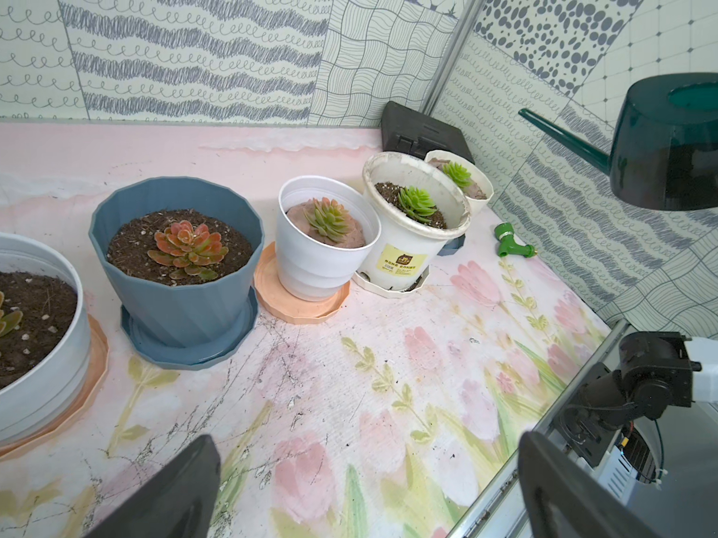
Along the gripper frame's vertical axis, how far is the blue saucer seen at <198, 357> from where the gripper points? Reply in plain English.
Move 5.5 inches down.

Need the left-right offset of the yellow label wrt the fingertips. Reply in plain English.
Probably 1.8 inches right.

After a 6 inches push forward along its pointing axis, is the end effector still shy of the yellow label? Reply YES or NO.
YES

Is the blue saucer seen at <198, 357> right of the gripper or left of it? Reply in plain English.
The answer is left.

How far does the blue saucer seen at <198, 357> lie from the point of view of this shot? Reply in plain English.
13.3 inches from the camera.

